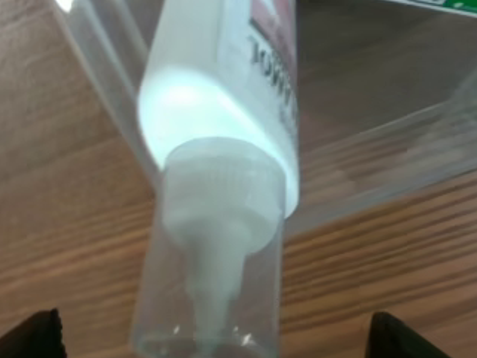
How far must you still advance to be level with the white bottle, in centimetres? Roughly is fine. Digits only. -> 3
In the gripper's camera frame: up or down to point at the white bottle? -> up
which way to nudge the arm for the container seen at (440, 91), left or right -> right
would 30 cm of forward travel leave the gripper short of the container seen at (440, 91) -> nope
